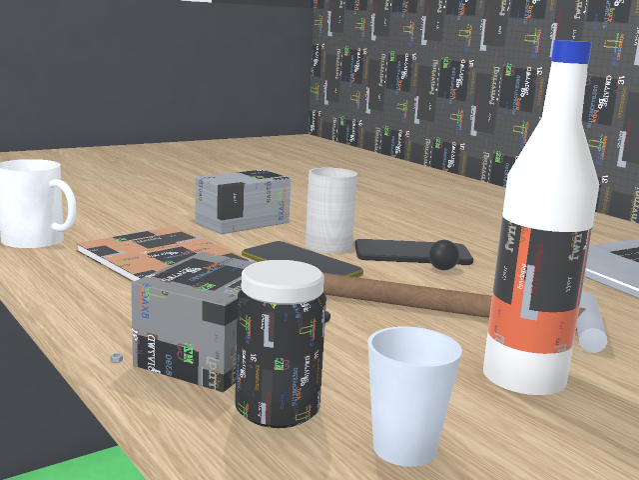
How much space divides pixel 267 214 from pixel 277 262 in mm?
530

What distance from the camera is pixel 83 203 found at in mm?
1207

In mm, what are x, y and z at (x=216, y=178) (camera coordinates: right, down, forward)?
(-152, -91, 1109)

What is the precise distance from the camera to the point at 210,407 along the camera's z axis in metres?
0.61

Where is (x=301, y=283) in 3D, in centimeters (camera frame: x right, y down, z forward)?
(-1.4, 3.2, 56.0)

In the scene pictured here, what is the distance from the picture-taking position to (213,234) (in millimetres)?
1081

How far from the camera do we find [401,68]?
1691 millimetres

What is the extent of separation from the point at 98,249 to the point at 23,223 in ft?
0.35

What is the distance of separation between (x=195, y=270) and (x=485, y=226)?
2.096ft

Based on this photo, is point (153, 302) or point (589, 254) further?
point (589, 254)

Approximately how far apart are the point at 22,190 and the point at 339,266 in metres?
0.41

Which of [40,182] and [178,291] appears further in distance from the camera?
[40,182]

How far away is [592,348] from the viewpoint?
0.76 metres

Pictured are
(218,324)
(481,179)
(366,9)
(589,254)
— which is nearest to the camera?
(218,324)

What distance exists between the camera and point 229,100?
1850mm

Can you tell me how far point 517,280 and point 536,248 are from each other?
34 mm

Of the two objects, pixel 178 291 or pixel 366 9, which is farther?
pixel 366 9

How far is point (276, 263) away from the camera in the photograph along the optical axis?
0.60m

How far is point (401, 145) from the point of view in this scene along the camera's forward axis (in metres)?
1.72

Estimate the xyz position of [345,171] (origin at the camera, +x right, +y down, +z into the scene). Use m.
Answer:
(0.037, -0.095, 1.051)

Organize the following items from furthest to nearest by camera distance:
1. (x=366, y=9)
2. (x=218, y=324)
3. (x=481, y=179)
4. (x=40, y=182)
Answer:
(x=366, y=9) > (x=481, y=179) > (x=40, y=182) > (x=218, y=324)

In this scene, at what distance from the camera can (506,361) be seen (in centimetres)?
66.7

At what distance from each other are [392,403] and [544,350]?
188mm
